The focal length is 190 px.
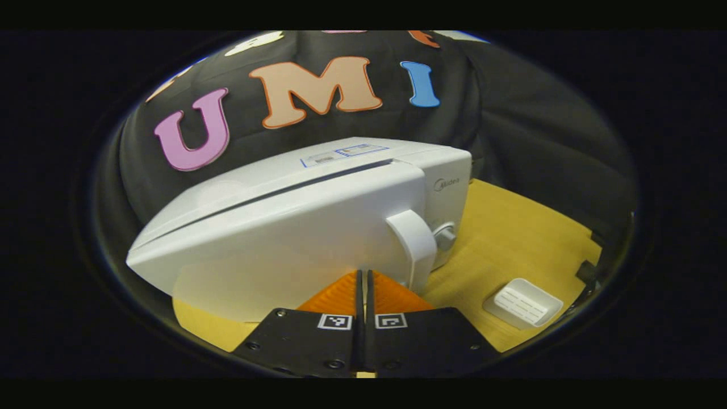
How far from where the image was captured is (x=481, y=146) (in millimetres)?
616

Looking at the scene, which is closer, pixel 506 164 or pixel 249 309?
pixel 249 309

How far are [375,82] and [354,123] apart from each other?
166 millimetres

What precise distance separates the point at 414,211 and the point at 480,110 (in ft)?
2.514

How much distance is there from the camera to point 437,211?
170mm

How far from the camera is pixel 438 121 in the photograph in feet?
1.678

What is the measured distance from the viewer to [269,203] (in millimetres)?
108

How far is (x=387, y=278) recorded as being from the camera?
12.3cm

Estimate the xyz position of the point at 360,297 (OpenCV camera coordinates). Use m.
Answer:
(-0.001, 0.061, 0.097)

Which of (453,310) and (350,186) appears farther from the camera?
(350,186)

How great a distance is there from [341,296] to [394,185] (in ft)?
0.289

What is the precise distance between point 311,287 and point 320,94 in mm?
526

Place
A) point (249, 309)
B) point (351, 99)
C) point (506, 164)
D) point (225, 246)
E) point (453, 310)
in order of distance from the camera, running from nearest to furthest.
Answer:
point (453, 310) → point (225, 246) → point (249, 309) → point (351, 99) → point (506, 164)

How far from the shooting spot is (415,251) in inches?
4.75

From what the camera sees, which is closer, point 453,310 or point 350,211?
point 453,310

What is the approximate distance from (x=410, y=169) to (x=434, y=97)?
0.583m

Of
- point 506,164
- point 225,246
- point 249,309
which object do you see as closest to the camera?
point 225,246

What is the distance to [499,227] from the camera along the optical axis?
324 mm

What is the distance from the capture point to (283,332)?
55 millimetres

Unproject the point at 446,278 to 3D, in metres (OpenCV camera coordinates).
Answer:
(0.135, 0.130, 0.251)

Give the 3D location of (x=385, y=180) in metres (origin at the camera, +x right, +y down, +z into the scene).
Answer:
(0.014, -0.020, 0.117)

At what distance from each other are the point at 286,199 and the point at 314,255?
0.048 meters

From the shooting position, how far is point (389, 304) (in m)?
0.091
